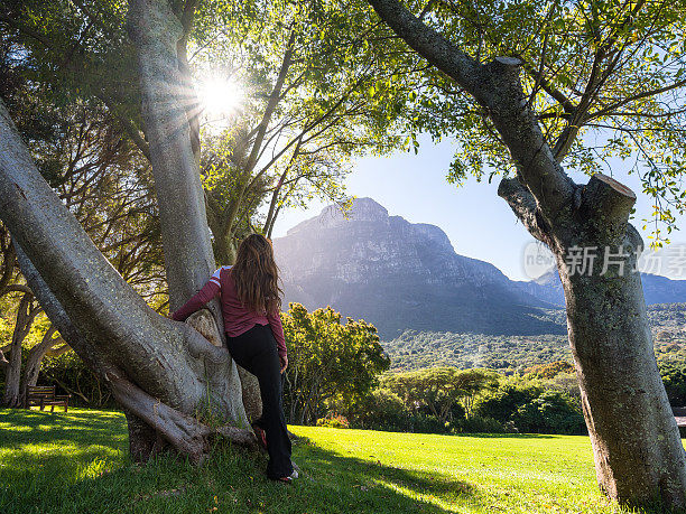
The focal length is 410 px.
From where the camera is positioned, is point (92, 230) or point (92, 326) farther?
point (92, 230)

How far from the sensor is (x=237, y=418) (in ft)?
14.7

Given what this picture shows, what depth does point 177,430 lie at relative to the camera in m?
3.77

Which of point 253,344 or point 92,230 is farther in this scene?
point 92,230

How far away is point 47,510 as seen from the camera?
8.53 feet

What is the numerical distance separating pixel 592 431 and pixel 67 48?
923cm

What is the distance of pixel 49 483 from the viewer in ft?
10.7

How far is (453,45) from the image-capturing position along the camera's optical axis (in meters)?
5.61

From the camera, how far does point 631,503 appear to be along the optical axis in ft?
14.9

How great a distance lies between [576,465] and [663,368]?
47.1m

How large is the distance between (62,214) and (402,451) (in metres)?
10.1

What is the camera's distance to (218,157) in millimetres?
12087

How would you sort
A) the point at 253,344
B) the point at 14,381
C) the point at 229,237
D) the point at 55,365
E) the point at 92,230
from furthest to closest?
1. the point at 55,365
2. the point at 14,381
3. the point at 92,230
4. the point at 229,237
5. the point at 253,344

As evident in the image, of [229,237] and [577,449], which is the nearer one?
[229,237]

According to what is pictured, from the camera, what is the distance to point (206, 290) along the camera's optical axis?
428 centimetres

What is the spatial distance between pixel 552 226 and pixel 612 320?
4.14 ft

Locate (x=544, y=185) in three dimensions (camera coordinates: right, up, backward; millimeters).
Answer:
(2456, 881, -5155)

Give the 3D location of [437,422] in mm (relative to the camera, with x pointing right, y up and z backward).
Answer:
(8346, -14825, -36805)

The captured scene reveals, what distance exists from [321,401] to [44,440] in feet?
90.8

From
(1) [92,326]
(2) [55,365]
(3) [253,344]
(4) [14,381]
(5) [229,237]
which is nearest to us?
(1) [92,326]

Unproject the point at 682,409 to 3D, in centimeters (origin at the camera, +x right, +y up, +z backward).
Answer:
(3446, -1558, -4332)

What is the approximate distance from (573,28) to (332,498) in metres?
7.73

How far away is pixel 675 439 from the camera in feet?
15.1
